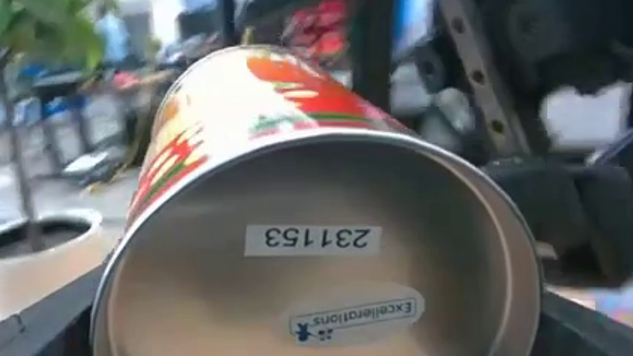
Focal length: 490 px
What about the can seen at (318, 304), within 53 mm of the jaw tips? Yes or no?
Yes.
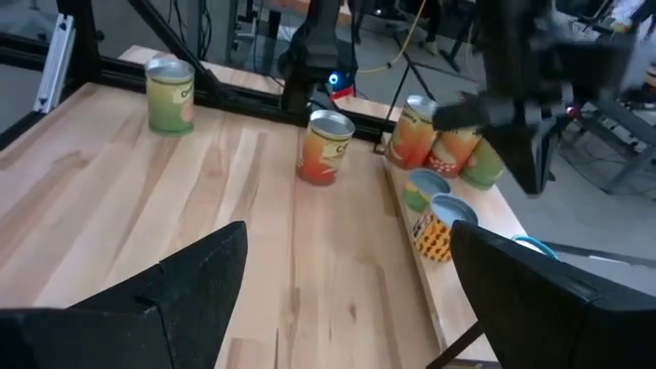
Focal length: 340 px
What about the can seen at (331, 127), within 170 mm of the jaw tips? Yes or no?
No.
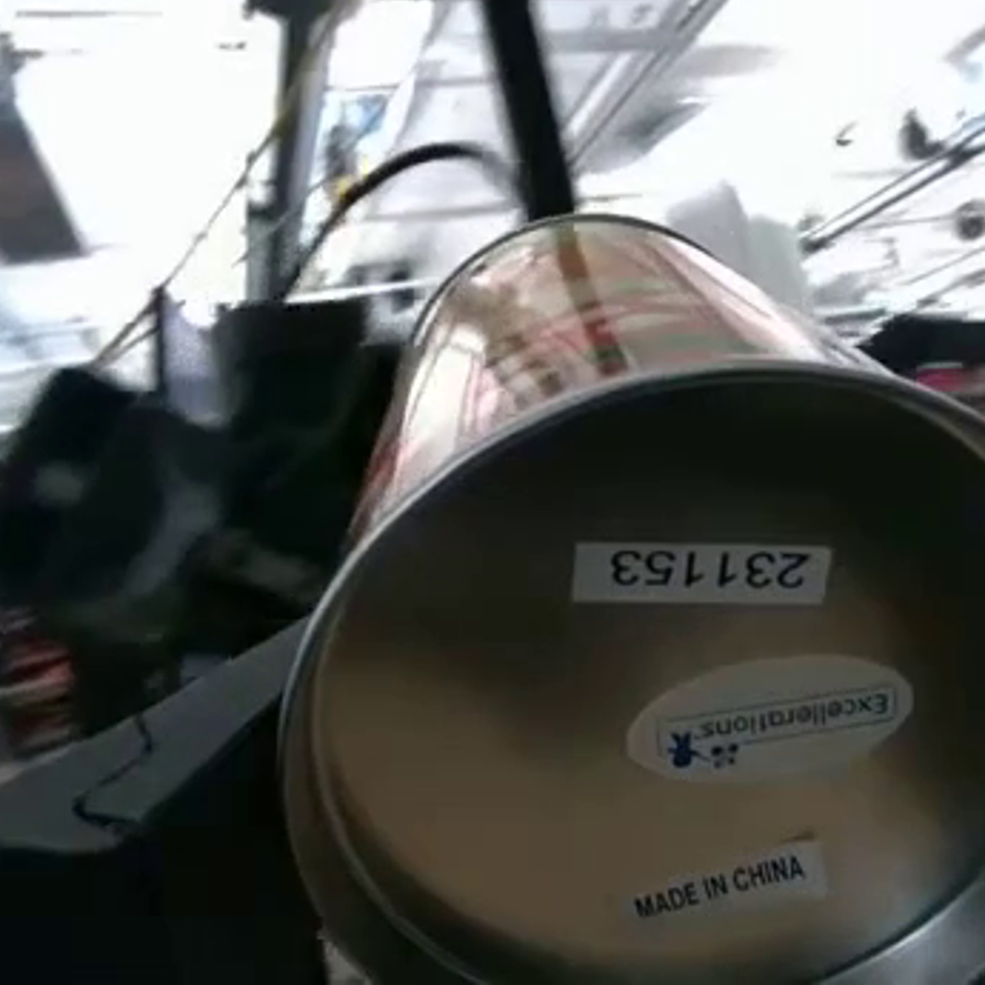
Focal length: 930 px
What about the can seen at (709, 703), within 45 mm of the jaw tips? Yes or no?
Yes.
